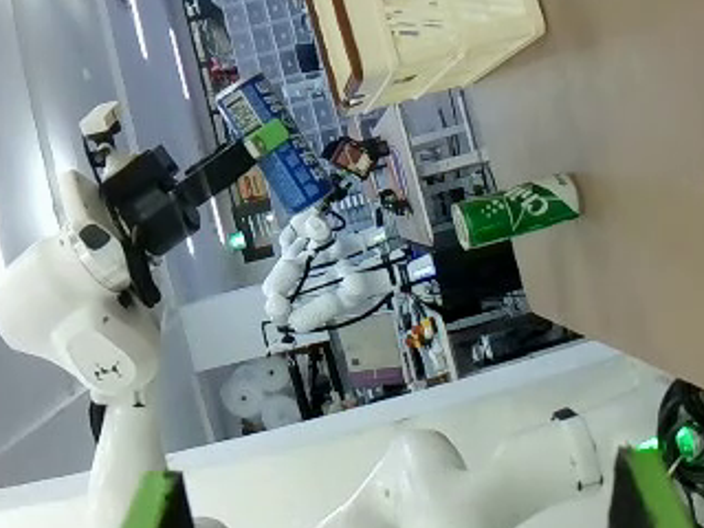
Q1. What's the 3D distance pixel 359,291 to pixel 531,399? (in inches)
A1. 63.5

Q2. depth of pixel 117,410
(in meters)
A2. 0.786

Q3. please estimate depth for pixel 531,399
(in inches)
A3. 77.0

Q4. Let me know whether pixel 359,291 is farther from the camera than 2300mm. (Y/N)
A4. Y

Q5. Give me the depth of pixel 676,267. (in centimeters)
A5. 58.9

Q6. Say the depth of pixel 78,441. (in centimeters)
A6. 369.1

